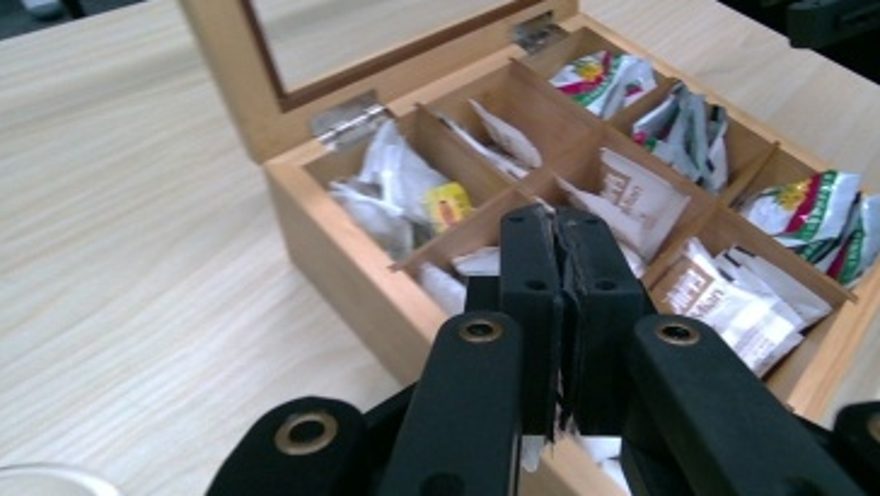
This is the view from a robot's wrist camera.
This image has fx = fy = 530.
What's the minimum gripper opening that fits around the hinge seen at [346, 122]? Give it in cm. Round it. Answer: 2
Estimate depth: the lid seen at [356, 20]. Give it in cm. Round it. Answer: 25
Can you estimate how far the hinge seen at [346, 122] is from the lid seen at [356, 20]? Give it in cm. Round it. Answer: 5
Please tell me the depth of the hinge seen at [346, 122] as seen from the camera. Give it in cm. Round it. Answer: 25
